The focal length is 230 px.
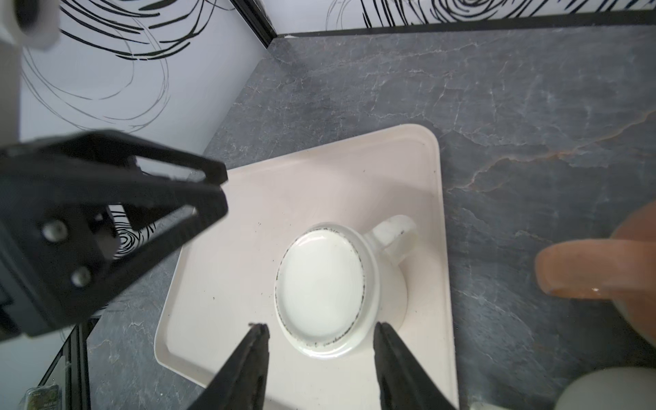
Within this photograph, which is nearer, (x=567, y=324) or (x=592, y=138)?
(x=567, y=324)

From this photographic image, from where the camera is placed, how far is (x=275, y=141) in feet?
1.216

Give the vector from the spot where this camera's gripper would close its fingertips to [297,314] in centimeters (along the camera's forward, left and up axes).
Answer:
(5.5, 1.4, -1.7)

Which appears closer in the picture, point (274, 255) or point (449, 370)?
point (449, 370)

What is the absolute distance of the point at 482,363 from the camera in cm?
15.9

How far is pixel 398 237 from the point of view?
0.524ft

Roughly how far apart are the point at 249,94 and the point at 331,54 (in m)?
0.189

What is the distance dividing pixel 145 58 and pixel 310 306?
0.527 meters

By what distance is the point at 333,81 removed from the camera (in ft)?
1.136

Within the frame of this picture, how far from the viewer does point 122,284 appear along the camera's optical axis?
4.16 inches

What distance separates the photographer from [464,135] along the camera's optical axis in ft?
0.721

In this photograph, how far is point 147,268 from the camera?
0.364ft

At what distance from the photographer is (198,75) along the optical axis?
0.489m

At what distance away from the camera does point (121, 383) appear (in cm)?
35.7

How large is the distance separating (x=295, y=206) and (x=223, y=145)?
0.796 ft

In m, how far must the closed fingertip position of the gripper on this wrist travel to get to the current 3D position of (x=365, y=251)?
0.063

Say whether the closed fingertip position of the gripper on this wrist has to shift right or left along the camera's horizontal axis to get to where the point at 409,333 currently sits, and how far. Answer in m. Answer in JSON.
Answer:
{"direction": "right", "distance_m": 0.073}

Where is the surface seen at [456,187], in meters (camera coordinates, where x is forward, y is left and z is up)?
(0.207, -0.123, 0.013)

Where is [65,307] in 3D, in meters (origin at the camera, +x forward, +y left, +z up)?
(0.094, 0.105, -0.040)

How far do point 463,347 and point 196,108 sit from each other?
58.9 centimetres

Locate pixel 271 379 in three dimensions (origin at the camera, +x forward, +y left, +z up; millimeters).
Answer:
(233, 50, -167)

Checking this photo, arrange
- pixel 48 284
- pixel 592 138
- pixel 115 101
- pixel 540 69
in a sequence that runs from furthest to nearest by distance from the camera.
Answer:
pixel 115 101
pixel 540 69
pixel 592 138
pixel 48 284

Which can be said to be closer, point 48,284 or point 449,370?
point 48,284

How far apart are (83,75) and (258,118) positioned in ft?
0.956

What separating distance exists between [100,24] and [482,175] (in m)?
0.587

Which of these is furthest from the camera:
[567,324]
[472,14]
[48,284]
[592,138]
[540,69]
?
[472,14]

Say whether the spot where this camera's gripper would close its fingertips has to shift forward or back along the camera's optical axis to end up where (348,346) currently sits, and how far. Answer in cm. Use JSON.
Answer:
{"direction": "forward", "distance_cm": 3.8}
